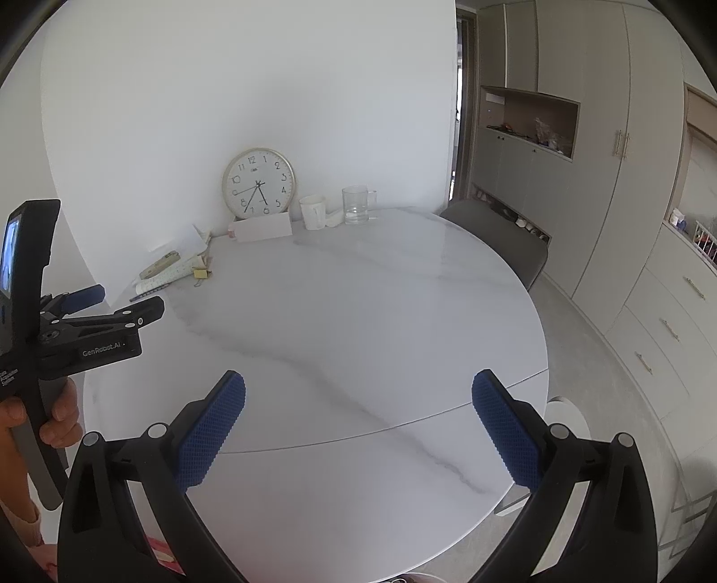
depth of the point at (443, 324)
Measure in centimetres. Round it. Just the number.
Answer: 57
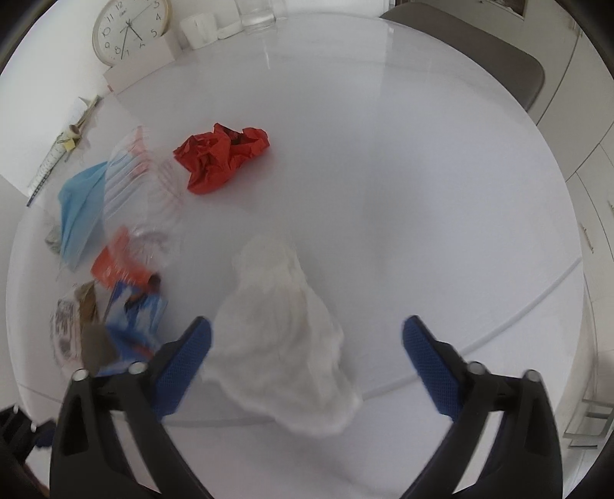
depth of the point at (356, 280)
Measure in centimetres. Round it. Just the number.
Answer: 15
